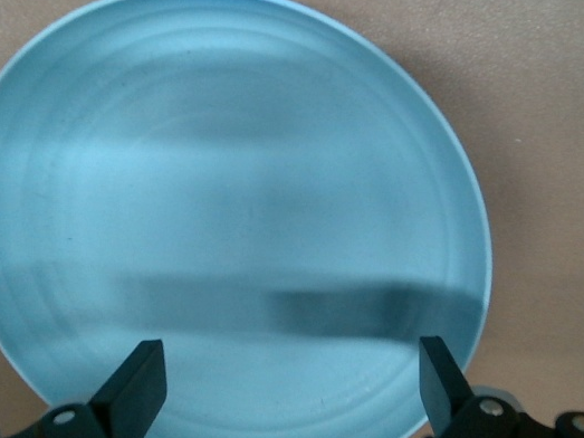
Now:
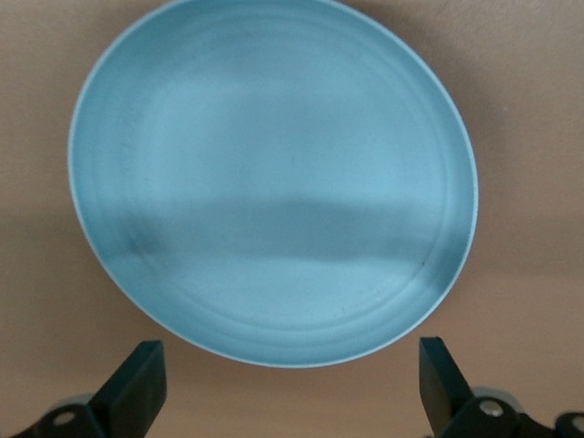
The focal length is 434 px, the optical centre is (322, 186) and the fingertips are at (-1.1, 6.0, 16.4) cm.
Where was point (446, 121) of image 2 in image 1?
[449, 171]
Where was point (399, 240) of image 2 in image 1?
[392, 313]
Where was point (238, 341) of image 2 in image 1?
out of view
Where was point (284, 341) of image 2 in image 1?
out of view
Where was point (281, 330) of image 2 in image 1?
[244, 430]
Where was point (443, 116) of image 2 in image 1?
[446, 166]
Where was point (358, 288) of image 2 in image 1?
[341, 374]
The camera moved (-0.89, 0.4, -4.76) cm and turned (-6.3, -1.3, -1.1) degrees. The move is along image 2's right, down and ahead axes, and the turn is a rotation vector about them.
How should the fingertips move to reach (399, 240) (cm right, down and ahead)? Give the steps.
Same point in image 1: (392, 313)
Lens distortion: small
With the camera's turn undone = (392, 313) rotated by (6.3, 1.3, 1.1) degrees = (398, 264)
Disparity in y = 264 - 240 = 24 px
Pixels from centre = 264 - 186 = 78 px
Depth = (focal length * move down - pixels from centre * move ahead) / disparity = (434 * 0.4 - 78 * (-4.76)) / 24 = (173.6 - (-371.28)) / 24 = 544.88 / 24 = 22.7 cm
Right of the camera = (x - centre x) * depth / focal length = (399 - 322) * 22.7 / 434 = 4.0 cm
Down from the camera = (y - centre y) * depth / focal length = (240 - 186) * 22.7 / 434 = 2.8 cm
From the fingertips = (right, down, depth) - fingertips = (4.0, 2.8, 22.7) - (-1.1, 6.0, 16.4) = (5.1, -3.2, 6.3) cm
Between the fingers? no
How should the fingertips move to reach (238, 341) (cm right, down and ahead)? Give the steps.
Same point in image 1: out of view, so can't triangulate
Depth ≈ 25.7 cm
Right of the camera = (x - centre x) * depth / focal length = (238 - 322) * 25.7 / 434 = -5.0 cm
Down from the camera = (y - centre y) * depth / focal length = (341 - 186) * 25.7 / 434 = 9.2 cm
From the fingertips = (right, down, depth) - fingertips = (-5.0, 9.2, 25.7) - (-1.1, 6.0, 16.4) = (-3.9, 3.2, 9.3) cm
Between the fingers? no
